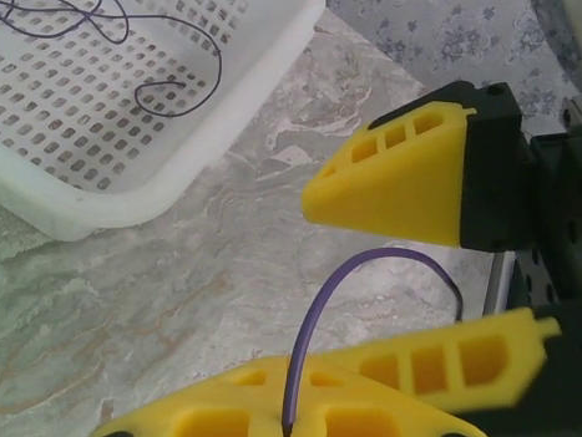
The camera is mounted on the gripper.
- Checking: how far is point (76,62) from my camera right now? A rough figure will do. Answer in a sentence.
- Point (76,62) sits 13 in from the camera.
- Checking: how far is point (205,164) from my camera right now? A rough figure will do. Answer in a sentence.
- Point (205,164) sits 8 in from the camera.
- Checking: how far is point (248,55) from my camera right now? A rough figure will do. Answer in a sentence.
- Point (248,55) sits 14 in from the camera.
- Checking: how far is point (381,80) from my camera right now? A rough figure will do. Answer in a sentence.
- Point (381,80) sits 20 in from the camera.
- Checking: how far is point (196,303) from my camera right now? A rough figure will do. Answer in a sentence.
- Point (196,303) sits 12 in from the camera.
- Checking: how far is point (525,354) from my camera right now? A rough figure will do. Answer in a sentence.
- Point (525,354) sits 4 in from the camera.
